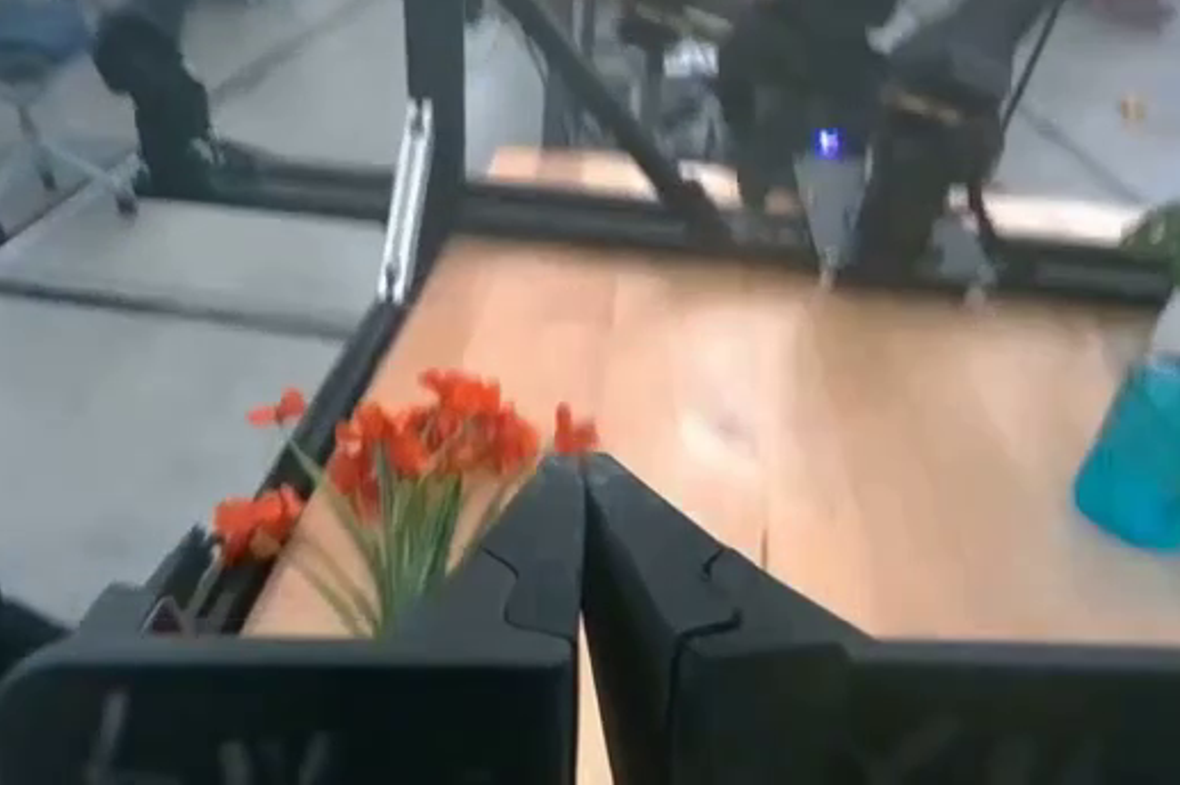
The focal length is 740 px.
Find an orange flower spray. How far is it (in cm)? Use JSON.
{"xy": [437, 455], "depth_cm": 36.7}
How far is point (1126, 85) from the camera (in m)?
3.197
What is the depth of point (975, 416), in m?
0.445
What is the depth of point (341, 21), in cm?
377.9
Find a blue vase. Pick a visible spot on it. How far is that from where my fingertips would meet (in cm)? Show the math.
Where the fingertips would meet: pixel (569, 494), depth ≈ 10.9 cm
Blue vase: pixel (1151, 489), depth ≈ 36.2 cm
Ahead = object depth − fingertip depth = 36.2 − 10.9 = 25.3 cm
Right of the fingertips ≈ 31.2 cm
Down from the fingertips ≈ 4.2 cm
Total distance = √(ahead² + right² + down²) = √(25.3² + 31.2² + 4.2²) = 40.4 cm
